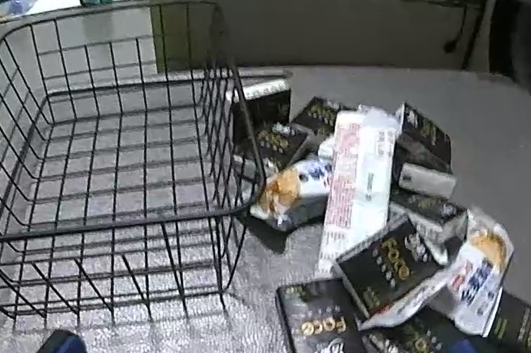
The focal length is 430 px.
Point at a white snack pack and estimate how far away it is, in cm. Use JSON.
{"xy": [354, 208], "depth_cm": 32.3}
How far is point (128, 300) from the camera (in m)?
0.295
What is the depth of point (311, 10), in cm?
95.6
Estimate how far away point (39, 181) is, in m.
0.370
